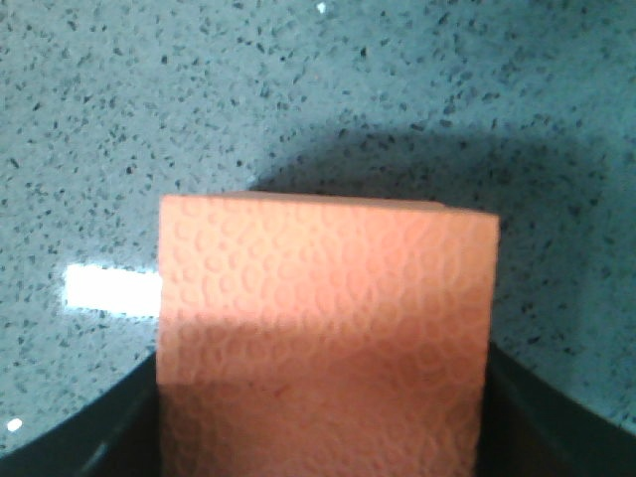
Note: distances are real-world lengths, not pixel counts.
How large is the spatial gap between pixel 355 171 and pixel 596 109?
65 millimetres

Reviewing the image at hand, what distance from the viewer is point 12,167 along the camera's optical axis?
0.463 feet

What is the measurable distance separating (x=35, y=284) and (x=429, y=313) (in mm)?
120

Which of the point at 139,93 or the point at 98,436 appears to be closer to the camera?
the point at 98,436

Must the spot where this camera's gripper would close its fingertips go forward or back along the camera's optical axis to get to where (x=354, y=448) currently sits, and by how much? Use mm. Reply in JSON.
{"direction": "back", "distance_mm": 35}

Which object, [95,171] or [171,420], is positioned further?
[95,171]

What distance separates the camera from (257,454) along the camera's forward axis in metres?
0.083

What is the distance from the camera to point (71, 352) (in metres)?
0.145

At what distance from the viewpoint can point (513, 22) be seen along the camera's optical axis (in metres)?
0.128

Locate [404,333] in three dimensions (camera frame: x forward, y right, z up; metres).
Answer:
(0.081, 0.014, -0.018)

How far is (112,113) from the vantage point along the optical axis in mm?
138

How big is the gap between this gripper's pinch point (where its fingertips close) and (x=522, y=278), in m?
0.059

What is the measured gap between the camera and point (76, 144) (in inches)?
5.48

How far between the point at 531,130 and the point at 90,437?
121 millimetres

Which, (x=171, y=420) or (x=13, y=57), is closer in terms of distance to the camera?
(x=171, y=420)

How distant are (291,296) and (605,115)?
101 mm

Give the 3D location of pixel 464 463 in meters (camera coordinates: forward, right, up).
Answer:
(0.083, 0.024, -0.040)

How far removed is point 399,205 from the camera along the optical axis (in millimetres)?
92

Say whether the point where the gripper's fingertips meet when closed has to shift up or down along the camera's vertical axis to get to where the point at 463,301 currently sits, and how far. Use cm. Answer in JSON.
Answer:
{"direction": "up", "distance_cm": 2.0}

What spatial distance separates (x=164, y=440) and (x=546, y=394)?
0.065 meters

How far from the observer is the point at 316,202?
0.082 m

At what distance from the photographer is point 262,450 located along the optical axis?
8.2 cm

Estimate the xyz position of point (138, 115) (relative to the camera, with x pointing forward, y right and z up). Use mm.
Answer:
(137, -51, 31)

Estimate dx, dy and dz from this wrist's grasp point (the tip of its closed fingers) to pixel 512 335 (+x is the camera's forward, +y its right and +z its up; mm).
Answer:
(18, 52, 2)

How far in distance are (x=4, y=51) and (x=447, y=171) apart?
129 mm
